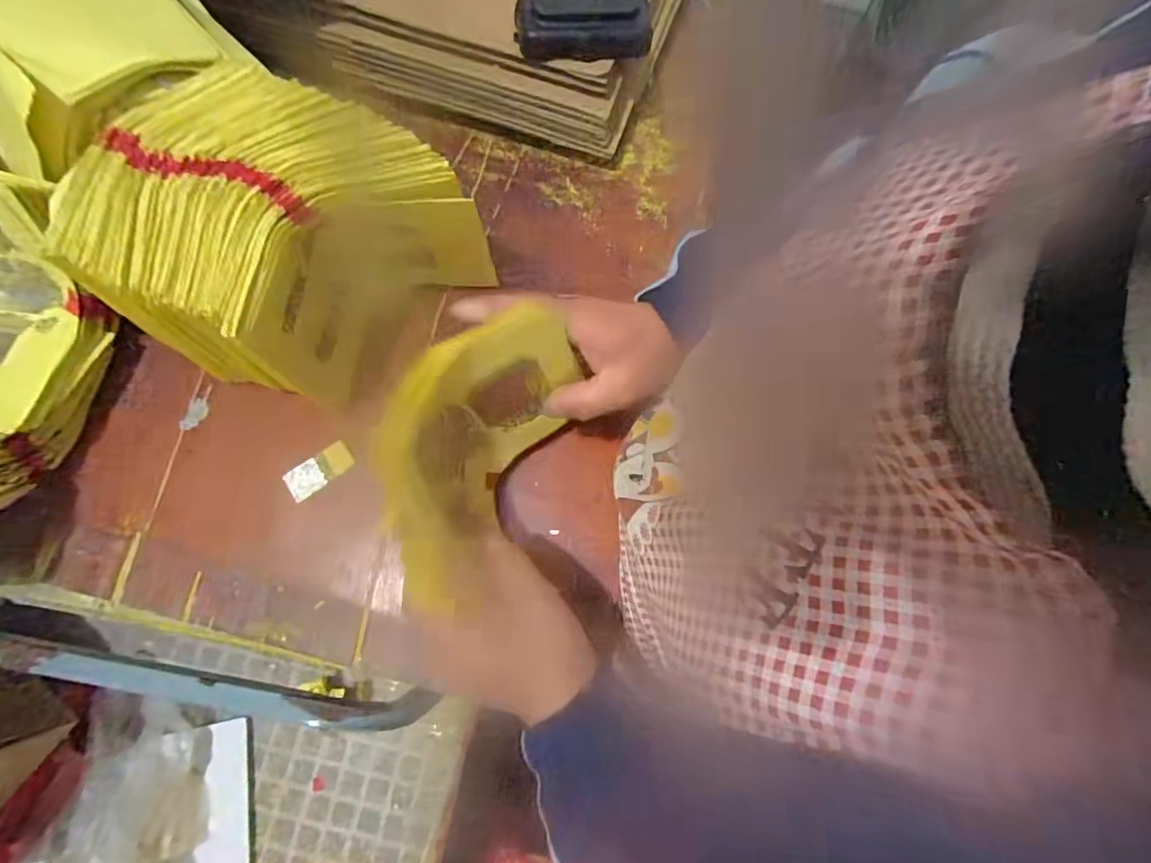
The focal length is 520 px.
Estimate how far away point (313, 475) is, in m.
0.392
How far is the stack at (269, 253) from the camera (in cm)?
35.6
